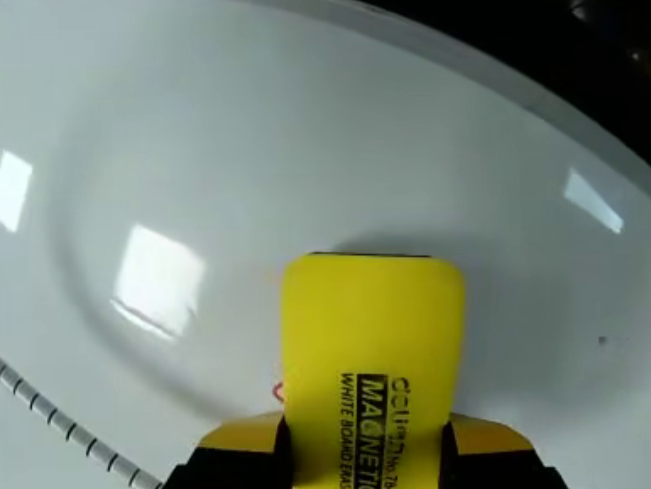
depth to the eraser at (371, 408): 0.08 meters
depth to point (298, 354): 0.09 meters
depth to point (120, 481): 0.14 meters
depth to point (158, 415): 0.14 meters
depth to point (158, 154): 0.14 meters
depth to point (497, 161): 0.13 meters
